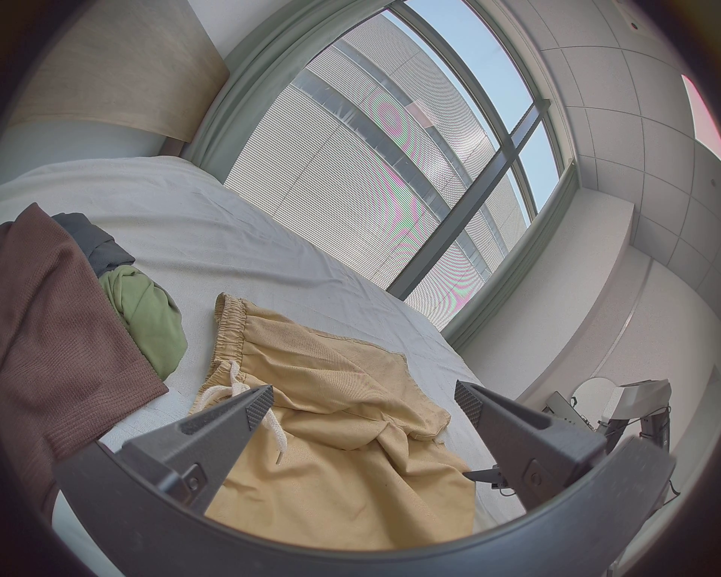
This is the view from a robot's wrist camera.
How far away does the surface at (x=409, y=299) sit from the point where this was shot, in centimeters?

152.7cm.

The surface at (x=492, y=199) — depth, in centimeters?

134.0cm.

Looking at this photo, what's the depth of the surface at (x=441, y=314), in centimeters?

174.6cm.

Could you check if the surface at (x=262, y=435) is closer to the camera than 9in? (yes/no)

Yes.

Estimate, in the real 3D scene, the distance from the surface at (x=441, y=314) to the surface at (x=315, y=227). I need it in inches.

53.6in.

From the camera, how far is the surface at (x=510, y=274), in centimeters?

158.6cm.

